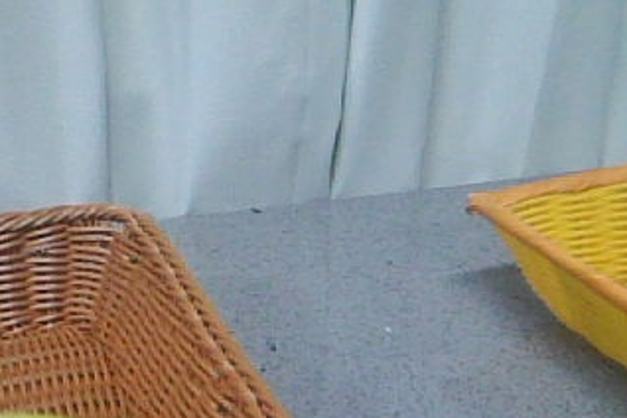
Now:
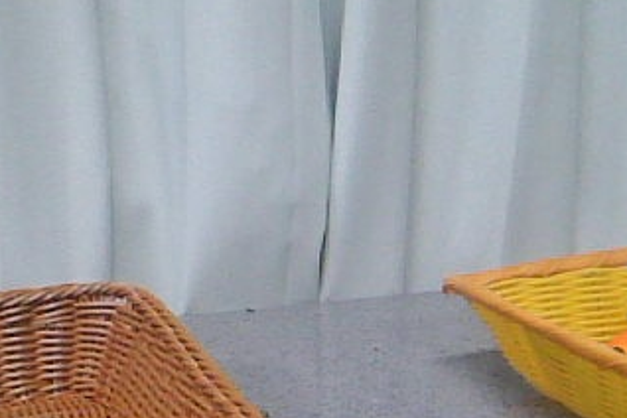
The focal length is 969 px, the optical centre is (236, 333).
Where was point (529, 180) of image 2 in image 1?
[562, 66]
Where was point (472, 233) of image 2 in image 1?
[496, 124]
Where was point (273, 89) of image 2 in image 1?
out of view
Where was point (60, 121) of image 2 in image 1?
[48, 6]
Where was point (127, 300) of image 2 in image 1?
[124, 227]
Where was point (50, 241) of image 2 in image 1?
[41, 139]
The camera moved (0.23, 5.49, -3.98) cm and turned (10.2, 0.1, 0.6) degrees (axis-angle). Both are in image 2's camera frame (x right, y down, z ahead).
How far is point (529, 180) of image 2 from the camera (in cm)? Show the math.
Match in image 1: (562, 66)
Lens distortion: small
With the camera's turn undone = (562, 66) rotated by (-10.2, -0.1, -0.6) degrees = (548, 242)
Shift in y = 242 − 180 = 62 px
Pixels from centre = 242 − 333 = -91 px
Depth = (focal length × move down − pixels from centre × move ahead) / shift = (969 × 5.49 − (-91) × (-3.98)) / 62 = (5319.81 − 362.18) / 62 = 4957.63 / 62 = 80.0 cm
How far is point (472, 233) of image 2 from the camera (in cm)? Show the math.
Match in image 1: (496, 124)
Lens distortion: small
With the camera's turn undone = (496, 124) rotated by (-10.2, -0.1, -0.6) degrees = (487, 297)
Shift in y = 297 − 233 = 64 px
Pixels from centre = 297 − 333 = -36 px
Depth = (focal length × move down − pixels from centre × move ahead) / shift = (969 × 5.49 − (-36) × (-3.98)) / 64 = (5319.81 − 143.28) / 64 = 5176.53 / 64 = 80.9 cm
